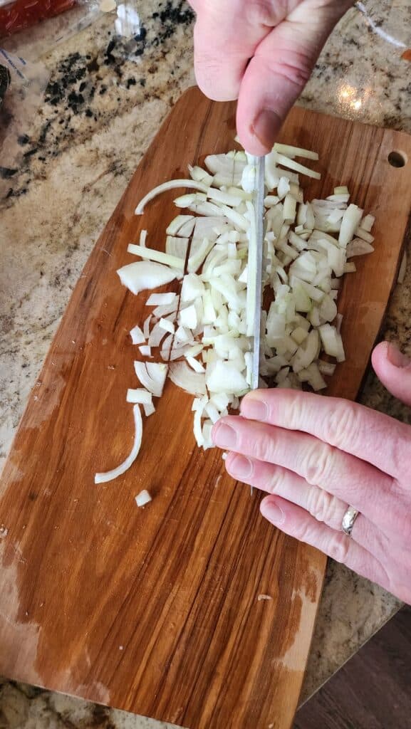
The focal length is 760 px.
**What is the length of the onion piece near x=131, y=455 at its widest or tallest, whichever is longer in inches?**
2.0

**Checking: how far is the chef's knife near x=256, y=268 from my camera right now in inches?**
17.7

